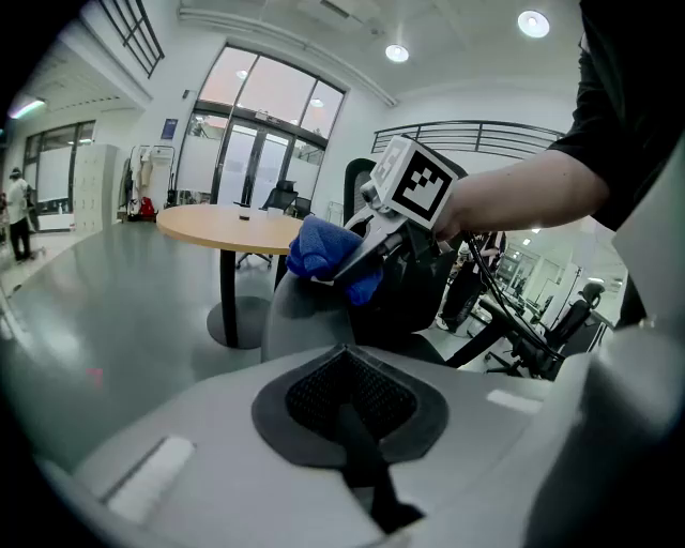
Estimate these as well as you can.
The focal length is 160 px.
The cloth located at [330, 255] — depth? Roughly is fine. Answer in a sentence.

The distance between the lens and the cloth located at [330, 255] is 8in.

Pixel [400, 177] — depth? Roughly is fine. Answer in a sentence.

The distance between the lens and pixel [400, 177] is 5in.

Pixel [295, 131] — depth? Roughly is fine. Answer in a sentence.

The distance between the lens and pixel [295, 131] is 129in.

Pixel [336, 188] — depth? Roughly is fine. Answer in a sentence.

The distance between the lens and pixel [336, 188] is 174in.

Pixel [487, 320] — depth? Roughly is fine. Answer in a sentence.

The distance between the lens and pixel [487, 320] is 86in.

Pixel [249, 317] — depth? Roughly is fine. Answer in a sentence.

The distance between the lens and pixel [249, 317] is 45in.

